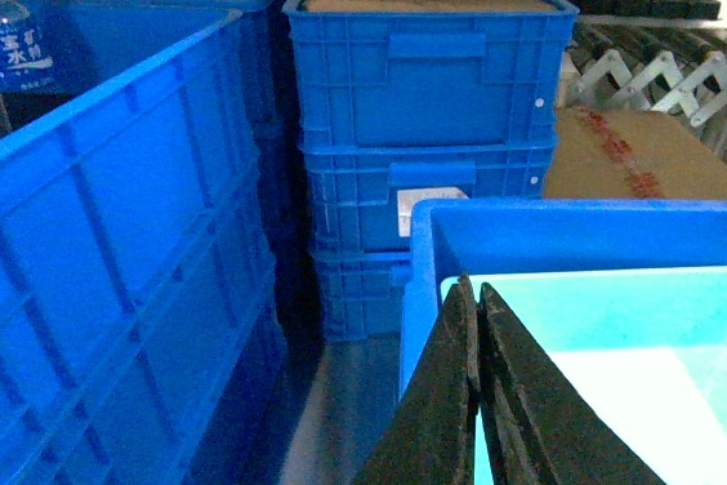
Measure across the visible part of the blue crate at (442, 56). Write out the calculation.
Physical span ≈ 29.7 cm
Edges: (295, 60), (562, 53)
Span in pixels = √((562 − 295)² + (60 − 53)²) = 267 px
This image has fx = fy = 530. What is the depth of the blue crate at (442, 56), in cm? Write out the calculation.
Depth = focal length × physical span / span in pixels = 530 × 29.7 / 267 = 59.0 cm
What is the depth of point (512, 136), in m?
0.636
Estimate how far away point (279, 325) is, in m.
0.733
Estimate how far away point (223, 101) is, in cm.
50.5
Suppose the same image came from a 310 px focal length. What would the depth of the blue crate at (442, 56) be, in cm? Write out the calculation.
Depth = focal length × physical span / span in pixels = 310 × 29.7 / 267 = 34.5 cm
